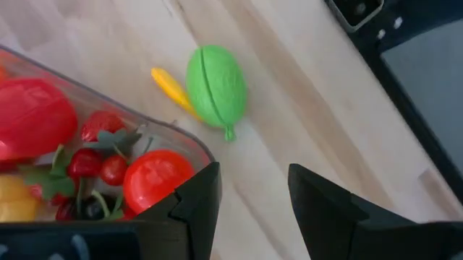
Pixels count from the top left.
lens-to-lime green fruit distance: 17.9 centimeters.
the lime green fruit - width: 4.9 centimeters.
